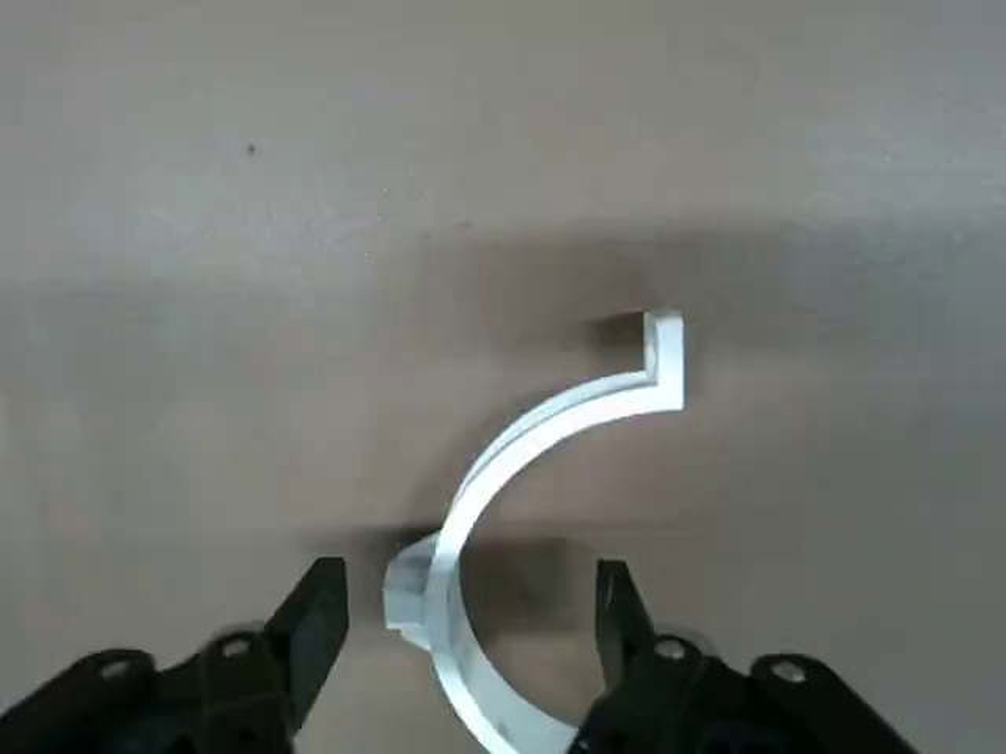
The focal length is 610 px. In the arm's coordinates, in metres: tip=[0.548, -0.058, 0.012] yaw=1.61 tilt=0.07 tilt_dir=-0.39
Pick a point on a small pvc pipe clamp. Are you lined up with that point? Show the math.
Small pvc pipe clamp: at (425, 603)
Spot straight below the gripper: (477, 562)
Gap right in the image ≈ -0.011 m
Gap up in the image ≈ -0.001 m
Image right, in the arm's axes = (cos(yaw), sin(yaw)) = (cos(1.61), sin(1.61)) = (-0.039, 0.999)
Image up, in the arm's axes = (-sin(yaw), cos(yaw)) = (-0.999, -0.039)
Move = gap right × image right + gap up × image up = -0.011 × (-0.039, 0.999) + (-0.001) × (-0.999, -0.039) = (0.001, -0.011) m
Target = tip + move = (0.548, -0.058) + (0.001, -0.011) = (0.549, -0.069) m
Length of the move = √(0.001² + (-0.011)²) = 0.011 m
Lined up (within 0.02 m)? 0.011 < 0.02, so yes
